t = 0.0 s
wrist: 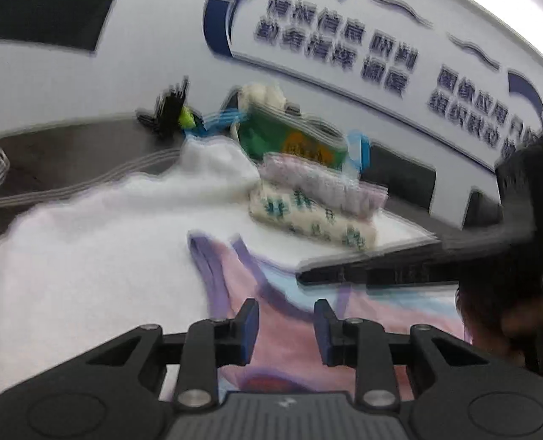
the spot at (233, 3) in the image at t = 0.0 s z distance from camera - 228.3 cm.
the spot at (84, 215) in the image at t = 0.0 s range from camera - 26.0 cm.
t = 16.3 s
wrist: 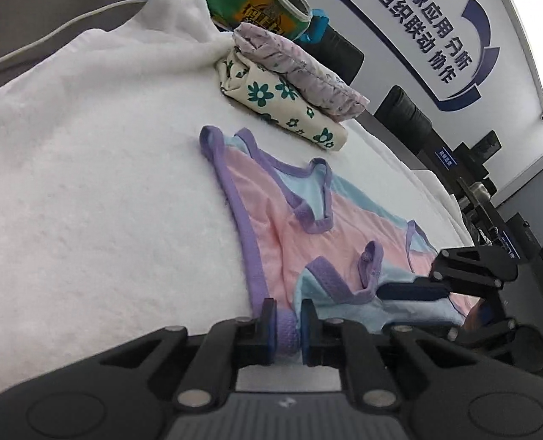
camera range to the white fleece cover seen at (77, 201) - 13.9 cm.
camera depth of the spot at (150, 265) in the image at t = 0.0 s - 25.4 cm.
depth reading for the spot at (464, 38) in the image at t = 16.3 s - 242.5 cm.
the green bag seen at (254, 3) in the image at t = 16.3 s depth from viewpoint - 55.4 cm.
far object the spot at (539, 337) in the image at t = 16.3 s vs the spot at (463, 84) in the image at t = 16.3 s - The spot at (463, 84) in the image at t = 16.3 s.
